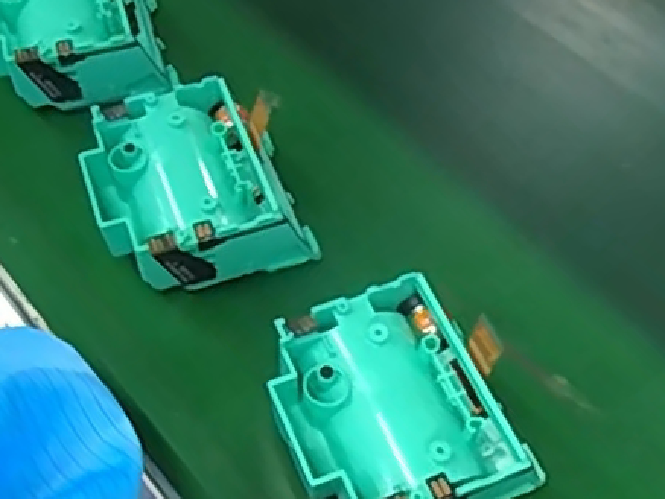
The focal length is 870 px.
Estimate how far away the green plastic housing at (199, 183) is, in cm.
34.3
